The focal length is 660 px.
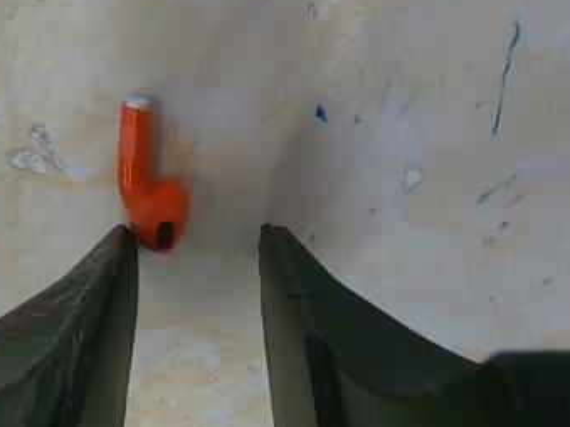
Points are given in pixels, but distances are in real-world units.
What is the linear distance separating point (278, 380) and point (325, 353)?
4.0 centimetres

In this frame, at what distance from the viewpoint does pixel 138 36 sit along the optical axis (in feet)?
0.42

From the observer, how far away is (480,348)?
174 millimetres

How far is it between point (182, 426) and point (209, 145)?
0.08m

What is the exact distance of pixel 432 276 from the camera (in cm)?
16.2

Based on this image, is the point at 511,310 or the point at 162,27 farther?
the point at 511,310

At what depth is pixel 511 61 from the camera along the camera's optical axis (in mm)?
138

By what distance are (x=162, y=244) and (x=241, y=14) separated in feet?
0.18

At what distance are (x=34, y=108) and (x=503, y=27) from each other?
0.322 ft

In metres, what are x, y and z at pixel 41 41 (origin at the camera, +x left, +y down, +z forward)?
(0.049, -0.035, 0.126)

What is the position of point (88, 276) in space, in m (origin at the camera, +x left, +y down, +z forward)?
(0.033, 0.010, 0.108)

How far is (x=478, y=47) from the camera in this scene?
0.448 ft

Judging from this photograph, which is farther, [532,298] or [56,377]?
[532,298]

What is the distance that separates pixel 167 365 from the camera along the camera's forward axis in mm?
168

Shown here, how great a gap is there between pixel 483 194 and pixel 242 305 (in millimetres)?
61

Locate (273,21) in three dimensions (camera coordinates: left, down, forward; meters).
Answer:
(0.002, -0.038, 0.129)

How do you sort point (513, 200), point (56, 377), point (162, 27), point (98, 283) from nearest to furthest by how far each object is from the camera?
point (56, 377) → point (98, 283) → point (162, 27) → point (513, 200)

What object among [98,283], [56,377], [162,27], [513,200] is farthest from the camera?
[513,200]

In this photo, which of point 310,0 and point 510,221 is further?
point 510,221

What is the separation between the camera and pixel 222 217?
0.15 m

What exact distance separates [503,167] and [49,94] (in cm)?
10.0

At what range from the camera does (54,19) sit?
0.12 m

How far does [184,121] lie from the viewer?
13.8cm
